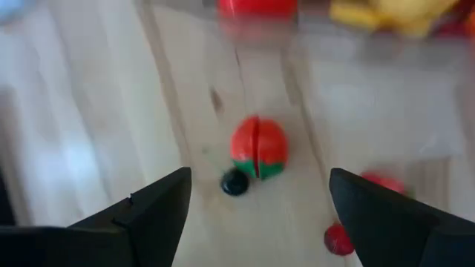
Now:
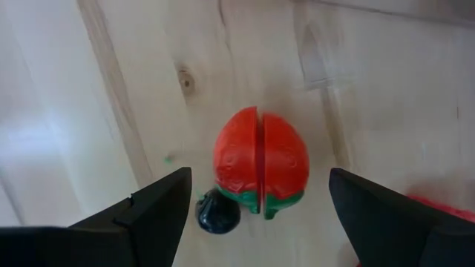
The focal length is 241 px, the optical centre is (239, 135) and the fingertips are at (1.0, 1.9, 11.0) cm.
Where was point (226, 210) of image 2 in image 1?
[239, 180]
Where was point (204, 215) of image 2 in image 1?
[226, 185]
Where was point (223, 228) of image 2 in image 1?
[238, 191]
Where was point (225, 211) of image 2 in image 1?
[239, 181]
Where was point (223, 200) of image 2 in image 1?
[237, 174]
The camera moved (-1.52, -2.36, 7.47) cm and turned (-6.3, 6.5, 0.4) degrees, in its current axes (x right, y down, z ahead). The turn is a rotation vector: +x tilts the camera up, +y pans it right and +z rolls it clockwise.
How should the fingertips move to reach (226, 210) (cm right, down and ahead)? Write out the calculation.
Match in image 1: (239, 180)
Lens distortion: small
Without the rotation = (239, 180) rotated by (6.3, -6.5, -0.4) degrees = (212, 153)
Disparity in y = 153 - 210 = -57 px
Pixels from centre = 153 - 135 = 18 px
Depth = (focal length · move down - pixels from centre · move ahead) / disparity = (241 · (-2.36) - 18 · 7.47) / (-57) = (-568.76 - 134.46) / (-57) = -703.22 / (-57) = 12.3 cm
Right of the camera = (x - centre x) · depth / focal length = (226 - 239) · 12.3 / 241 = -0.7 cm
Down from the camera = (y - centre y) · depth / focal length = (210 - 135) · 12.3 / 241 = 3.8 cm
Offset = (right, down, depth) - fingertips = (-0.7, 3.8, 12.3) - (1.0, 1.9, 11.0) = (-1.7, 1.9, 1.3) cm
Between the fingers? no
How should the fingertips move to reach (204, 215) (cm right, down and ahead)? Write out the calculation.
Match in image 1: (226, 185)
Lens distortion: small
Without the rotation = (226, 185) rotated by (6.3, -6.5, -0.4) degrees = (199, 158)
Disparity in y = 158 - 215 = -57 px
Pixels from centre = 158 - 135 = 23 px
Depth = (focal length · move down - pixels from centre · move ahead) / disparity = (241 · (-2.36) - 23 · 7.47) / (-57) = (-568.76 - 171.81) / (-57) = -740.57 / (-57) = 13.0 cm
Right of the camera = (x - centre x) · depth / focal length = (204 - 239) · 13.0 / 241 = -1.9 cm
Down from the camera = (y - centre y) · depth / focal length = (215 - 135) · 13.0 / 241 = 4.3 cm
Offset = (right, down, depth) - fingertips = (-1.9, 4.3, 13.0) - (1.0, 1.9, 11.0) = (-2.9, 2.4, 2.0) cm
Between the fingers? no
